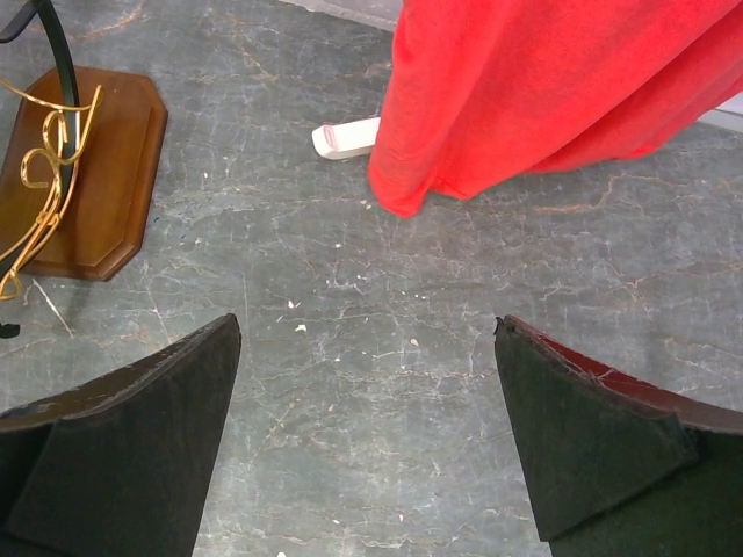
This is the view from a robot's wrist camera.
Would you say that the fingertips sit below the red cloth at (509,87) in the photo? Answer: yes
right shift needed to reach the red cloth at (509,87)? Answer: yes
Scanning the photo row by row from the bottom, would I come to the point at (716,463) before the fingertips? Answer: yes
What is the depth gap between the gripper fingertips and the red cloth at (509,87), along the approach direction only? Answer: 22.0 cm
